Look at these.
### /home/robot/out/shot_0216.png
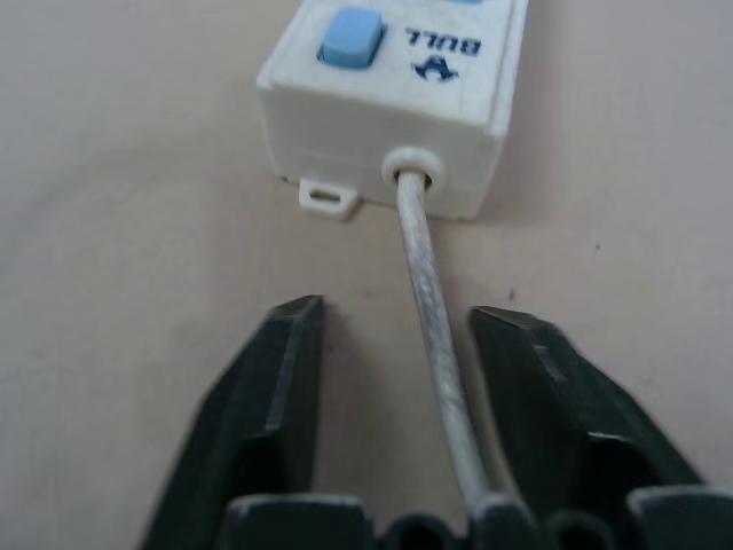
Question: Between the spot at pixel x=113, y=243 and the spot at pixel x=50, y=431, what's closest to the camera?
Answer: the spot at pixel x=50, y=431

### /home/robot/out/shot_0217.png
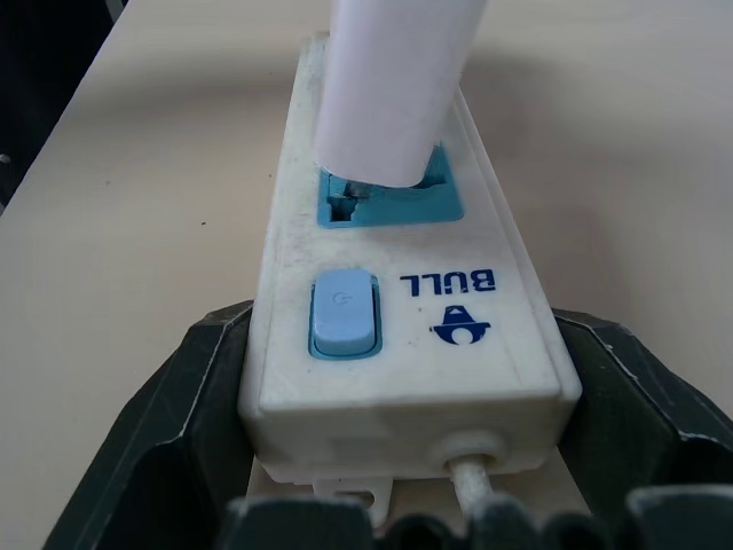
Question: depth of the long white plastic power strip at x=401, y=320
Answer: 78 millimetres

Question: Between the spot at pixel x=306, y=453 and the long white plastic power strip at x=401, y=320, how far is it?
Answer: 28 millimetres

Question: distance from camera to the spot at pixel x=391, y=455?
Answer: 76 millimetres

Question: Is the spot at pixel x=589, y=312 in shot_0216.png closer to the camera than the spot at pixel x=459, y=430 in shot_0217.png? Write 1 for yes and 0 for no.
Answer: 0

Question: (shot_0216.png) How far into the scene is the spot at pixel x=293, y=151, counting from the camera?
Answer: 121 millimetres

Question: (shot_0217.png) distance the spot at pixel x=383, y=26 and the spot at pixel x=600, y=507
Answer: 77 millimetres

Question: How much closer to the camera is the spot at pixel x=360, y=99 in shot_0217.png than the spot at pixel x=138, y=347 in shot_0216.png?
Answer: 40 millimetres

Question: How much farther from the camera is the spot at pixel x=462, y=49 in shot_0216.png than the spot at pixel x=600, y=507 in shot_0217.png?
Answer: 51 millimetres

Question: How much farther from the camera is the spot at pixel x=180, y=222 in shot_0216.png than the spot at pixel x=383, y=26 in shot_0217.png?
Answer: 64 millimetres

